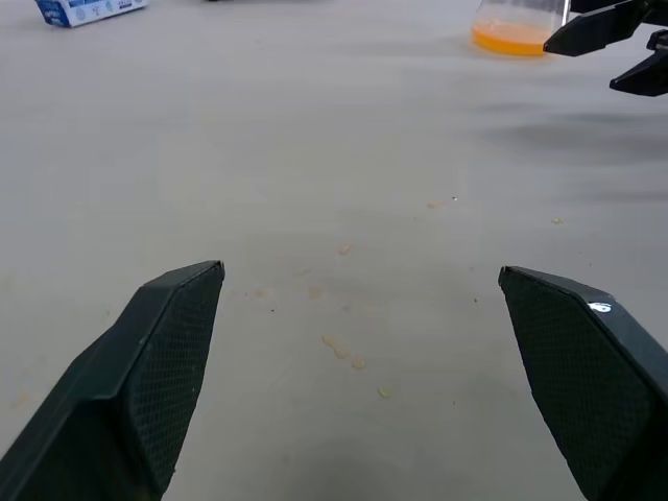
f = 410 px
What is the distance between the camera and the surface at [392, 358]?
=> about 0.134 m
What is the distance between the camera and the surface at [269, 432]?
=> about 0.105 m
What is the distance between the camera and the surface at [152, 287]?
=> about 0.077 m
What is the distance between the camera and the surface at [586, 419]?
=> about 0.068 m
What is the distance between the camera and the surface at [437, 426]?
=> about 0.113 m
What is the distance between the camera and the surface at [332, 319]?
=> about 0.146 m
